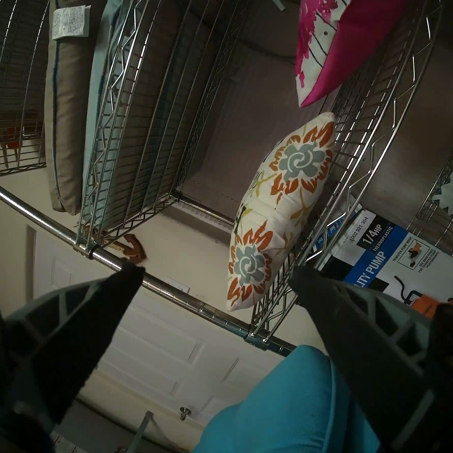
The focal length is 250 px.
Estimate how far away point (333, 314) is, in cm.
8.2
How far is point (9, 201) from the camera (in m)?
0.471
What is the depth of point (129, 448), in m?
1.226
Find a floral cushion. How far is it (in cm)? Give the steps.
Location: (281, 213)
Edge pixels: (225, 306), (324, 112)
Span in pixels = sqrt((324 - 225)^2 + (306 - 112)^2) = 218 px
Real span: about 31.7 cm
Distance from the camera = focal length * real span / span in pixels = 250 * 31.7 / 218 = 36.4 cm
